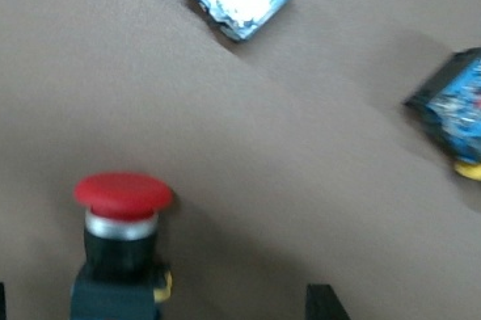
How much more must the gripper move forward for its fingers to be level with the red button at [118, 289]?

about 3.1 centimetres

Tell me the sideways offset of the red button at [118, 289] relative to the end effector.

left: 1.7 centimetres

